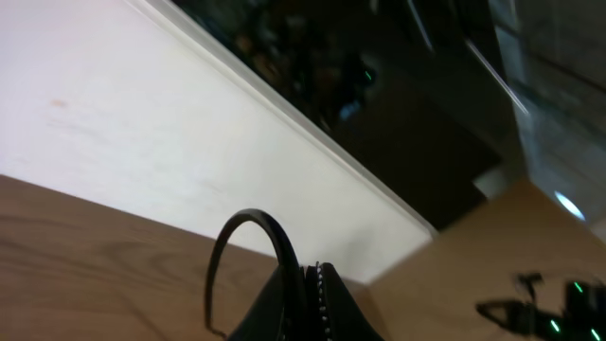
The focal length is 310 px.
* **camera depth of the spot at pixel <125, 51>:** 431 mm
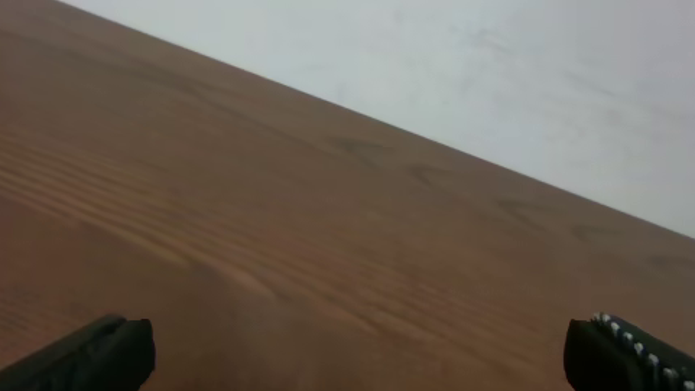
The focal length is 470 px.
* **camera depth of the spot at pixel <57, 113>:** 413 mm
